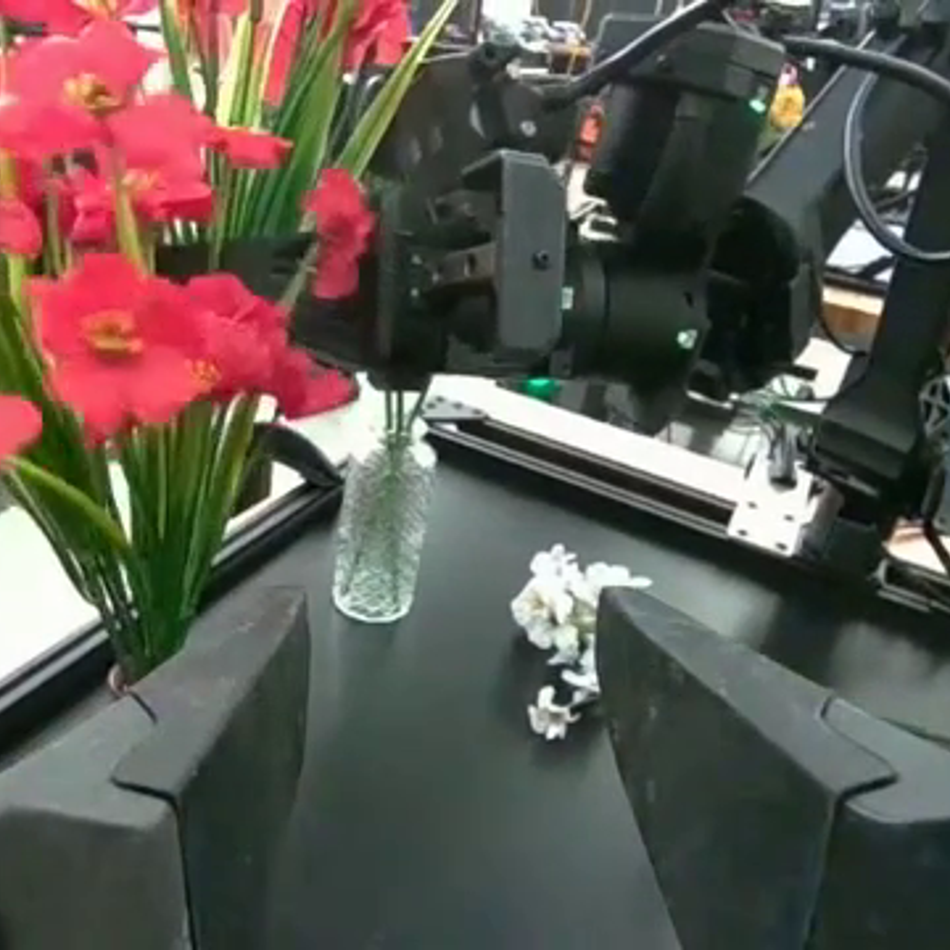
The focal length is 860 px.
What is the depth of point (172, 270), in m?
0.266
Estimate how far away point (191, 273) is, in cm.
26.6
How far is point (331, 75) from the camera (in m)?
0.271
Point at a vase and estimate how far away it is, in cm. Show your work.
Position in the image: (389, 476)
Opposite edges: (341, 514), (427, 530)
Apparent span = √((427 - 341)² + (530 - 514)²) = 87 px
Physical span ≈ 5.5 cm
Depth = focal length · physical span / apparent span = 860 · 5.5 / 87 = 54.4 cm
